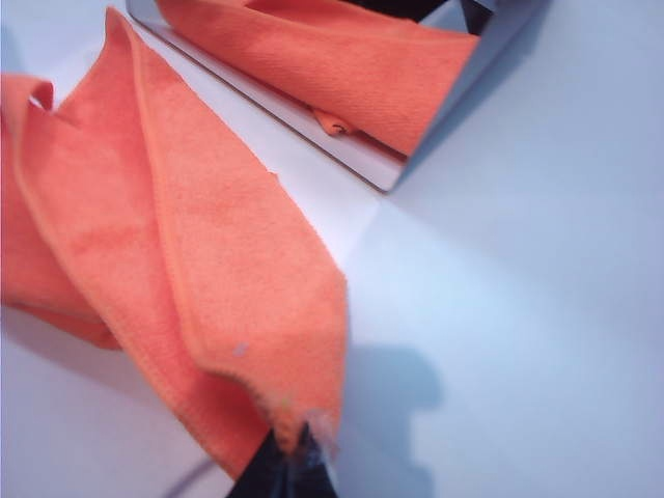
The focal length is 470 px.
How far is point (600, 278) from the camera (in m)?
0.26
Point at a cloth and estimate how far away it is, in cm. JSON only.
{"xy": [153, 241], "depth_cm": 18.1}
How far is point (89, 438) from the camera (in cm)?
20.7
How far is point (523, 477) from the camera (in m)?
0.22
